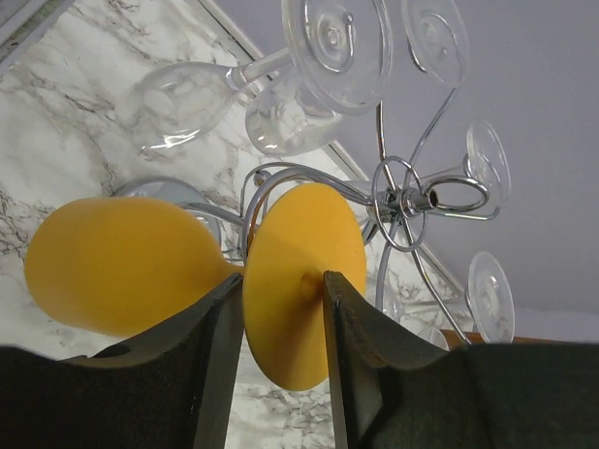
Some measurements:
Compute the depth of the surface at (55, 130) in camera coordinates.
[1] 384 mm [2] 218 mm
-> [1]
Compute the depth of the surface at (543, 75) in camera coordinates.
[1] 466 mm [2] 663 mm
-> [1]
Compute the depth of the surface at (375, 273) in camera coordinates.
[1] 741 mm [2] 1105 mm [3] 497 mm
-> [1]
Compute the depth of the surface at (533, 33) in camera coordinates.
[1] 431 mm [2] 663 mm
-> [1]
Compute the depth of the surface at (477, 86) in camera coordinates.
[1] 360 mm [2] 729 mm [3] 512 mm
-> [3]
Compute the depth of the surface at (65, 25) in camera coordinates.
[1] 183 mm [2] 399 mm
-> [2]
